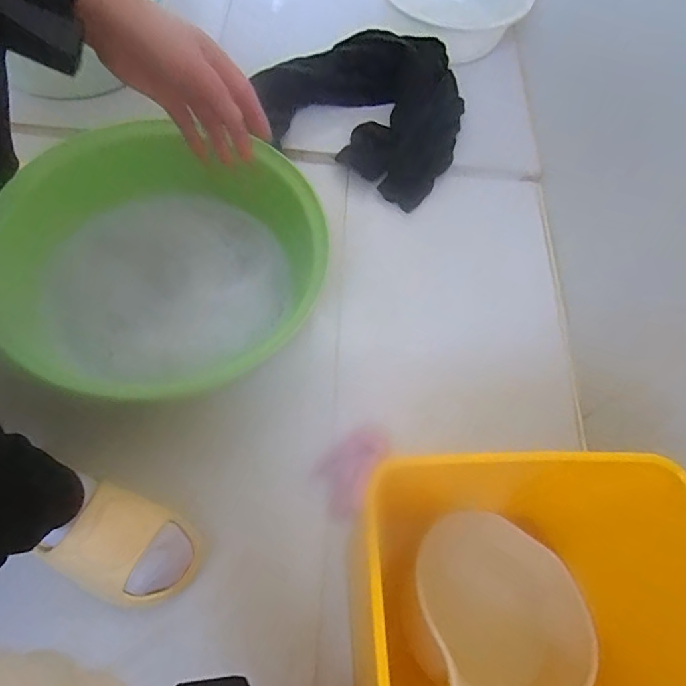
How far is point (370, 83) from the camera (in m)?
0.753
